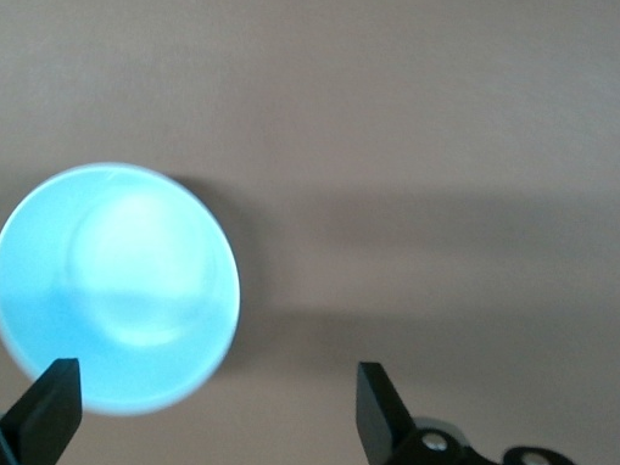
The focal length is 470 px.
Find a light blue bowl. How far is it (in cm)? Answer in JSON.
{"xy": [113, 272], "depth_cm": 26.0}
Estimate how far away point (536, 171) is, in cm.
24.4
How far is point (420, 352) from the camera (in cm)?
26.0
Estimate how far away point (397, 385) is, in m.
0.263
